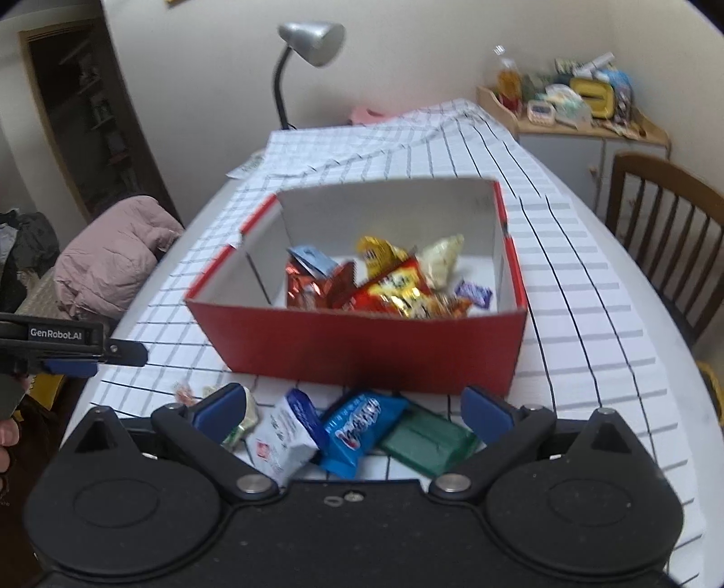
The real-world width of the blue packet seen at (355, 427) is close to 4.2 cm.
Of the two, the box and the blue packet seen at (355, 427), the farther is the box.
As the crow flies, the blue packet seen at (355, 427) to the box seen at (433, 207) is 27.1 cm.
